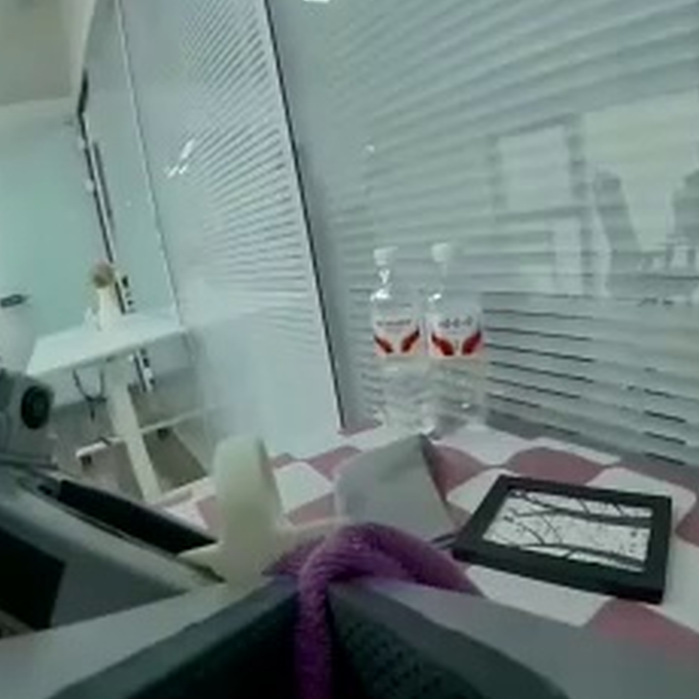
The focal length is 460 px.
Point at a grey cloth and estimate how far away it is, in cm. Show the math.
Location: (390, 487)
Edges: (339, 513), (435, 484)
Apparent size = √((435 − 339)² + (513 − 484)²) = 100 px
Physical size ≈ 9.2 cm
Depth = focal length × physical size ÷ apparent size = 460 × 9.2 ÷ 100 = 42.3 cm
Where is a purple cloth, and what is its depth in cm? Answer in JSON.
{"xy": [357, 551], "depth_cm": 10.5}
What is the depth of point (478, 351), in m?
0.481
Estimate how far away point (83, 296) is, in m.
3.102
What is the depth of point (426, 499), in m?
0.393
